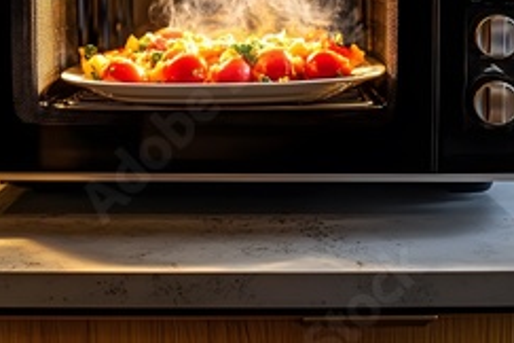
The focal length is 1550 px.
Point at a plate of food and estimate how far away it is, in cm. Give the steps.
Location: (223, 68)
Endpoints: (62, 77), (383, 68)
Size in the image = sqrt((383 - 62)^2 + (77 - 68)^2) = 321 px
True size ≈ 25.8 cm
Distance = focal length * true size / size in the image = 1550 * 25.8 / 321 = 124.6 cm
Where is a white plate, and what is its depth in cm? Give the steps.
Location: (223, 89)
Endpoints: (66, 81), (383, 68)
Size in the image = sqrt((383 - 66)^2 + (81 - 68)^2) = 317 px
True size ≈ 24.9 cm
Distance = focal length * true size / size in the image = 1550 * 24.9 / 317 = 121.8 cm
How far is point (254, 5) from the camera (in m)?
1.331
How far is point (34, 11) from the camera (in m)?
1.218
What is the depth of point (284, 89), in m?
1.218
